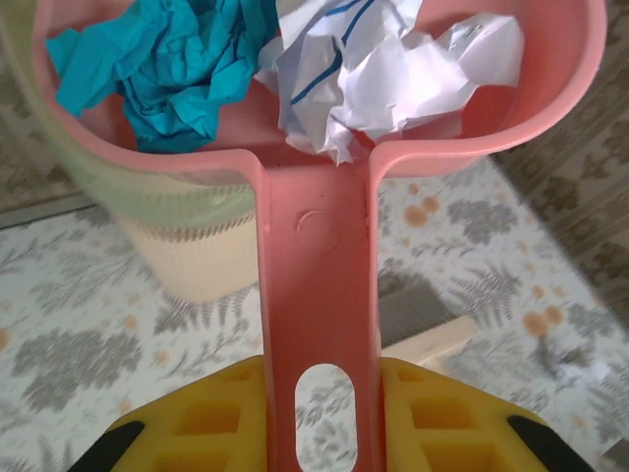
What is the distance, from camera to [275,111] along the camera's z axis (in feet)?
0.387

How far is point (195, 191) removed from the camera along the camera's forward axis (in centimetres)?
23.3

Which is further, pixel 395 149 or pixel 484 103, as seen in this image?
pixel 484 103

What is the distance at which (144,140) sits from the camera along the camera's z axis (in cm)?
11.1

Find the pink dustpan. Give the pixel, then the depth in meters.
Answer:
(314,265), 0.086 meters

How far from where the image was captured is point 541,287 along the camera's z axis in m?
0.597

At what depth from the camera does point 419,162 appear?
8.6cm

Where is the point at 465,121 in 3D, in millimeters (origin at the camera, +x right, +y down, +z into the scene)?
(46, -36, 120)

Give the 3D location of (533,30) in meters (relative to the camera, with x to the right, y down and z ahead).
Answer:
(0.061, -0.058, 0.107)

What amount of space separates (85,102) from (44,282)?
473 mm

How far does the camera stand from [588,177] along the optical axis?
624 millimetres

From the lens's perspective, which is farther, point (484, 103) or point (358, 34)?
point (484, 103)

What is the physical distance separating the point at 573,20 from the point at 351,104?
2.33 inches

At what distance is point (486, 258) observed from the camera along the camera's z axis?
1.982 ft

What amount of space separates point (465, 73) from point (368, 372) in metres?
0.079

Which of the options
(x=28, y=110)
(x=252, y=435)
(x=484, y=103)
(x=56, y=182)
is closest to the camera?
(x=252, y=435)

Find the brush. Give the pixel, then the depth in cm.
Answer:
[423,329], 43.9 cm

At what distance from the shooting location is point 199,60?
102 mm

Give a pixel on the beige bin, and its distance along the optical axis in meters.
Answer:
(192, 251), 0.326 meters

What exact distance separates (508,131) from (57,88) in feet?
0.342
